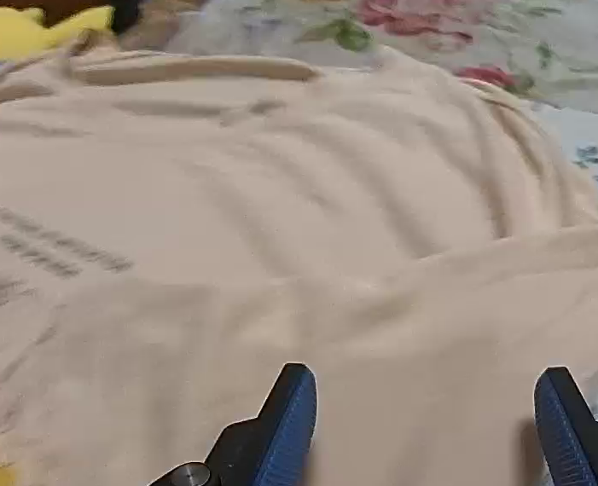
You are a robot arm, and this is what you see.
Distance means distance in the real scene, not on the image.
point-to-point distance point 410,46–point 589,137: 66.0 cm.
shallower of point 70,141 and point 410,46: Point 70,141.
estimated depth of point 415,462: 13.0 cm.
